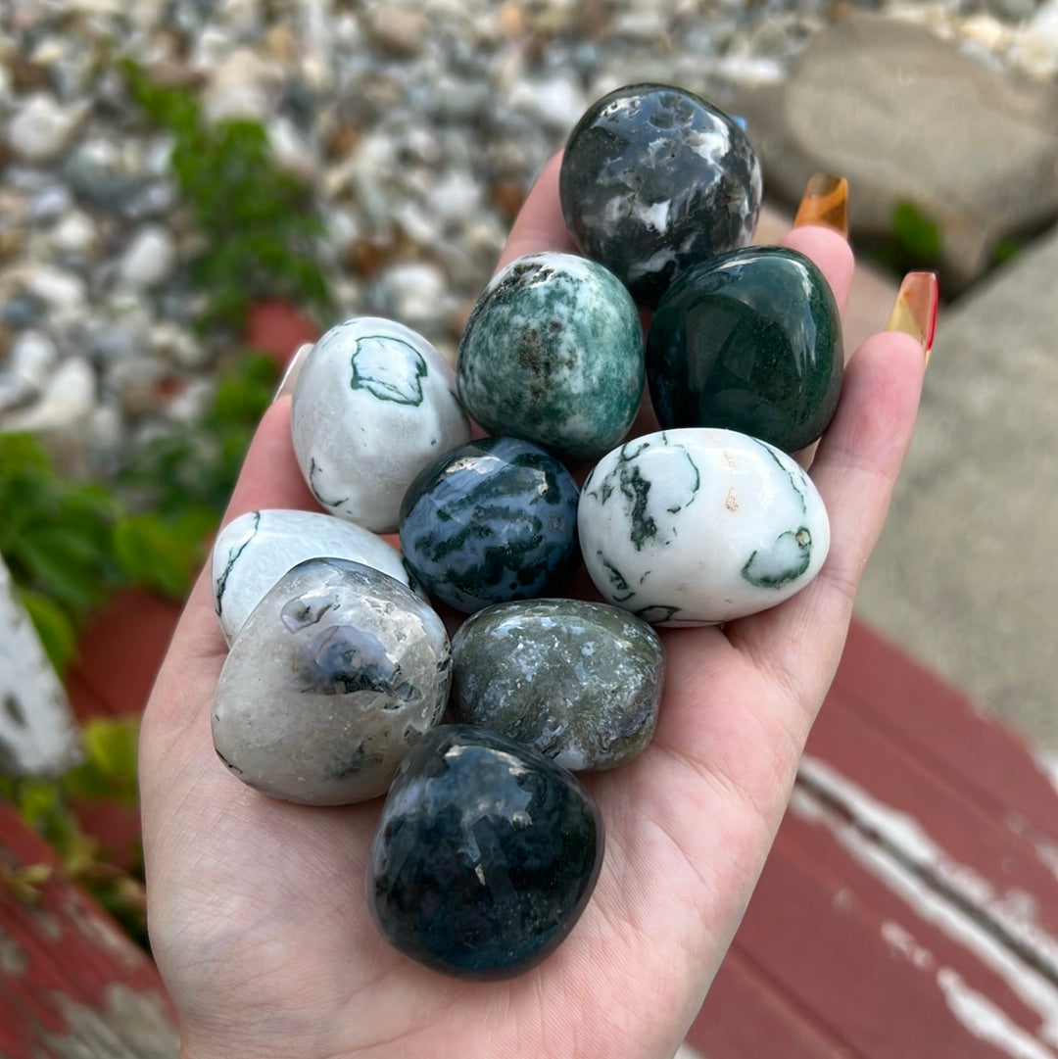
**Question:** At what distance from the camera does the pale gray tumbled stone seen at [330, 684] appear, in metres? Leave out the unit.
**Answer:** 0.217

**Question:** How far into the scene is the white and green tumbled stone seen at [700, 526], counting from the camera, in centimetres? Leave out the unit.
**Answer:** 23.1

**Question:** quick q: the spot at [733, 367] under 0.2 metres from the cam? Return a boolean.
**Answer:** false

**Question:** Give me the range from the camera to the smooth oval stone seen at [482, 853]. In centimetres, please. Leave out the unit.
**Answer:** 20.7

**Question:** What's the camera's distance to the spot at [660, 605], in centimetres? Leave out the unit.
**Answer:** 23.7

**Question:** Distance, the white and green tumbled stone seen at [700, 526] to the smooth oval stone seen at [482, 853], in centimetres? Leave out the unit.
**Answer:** 5.2

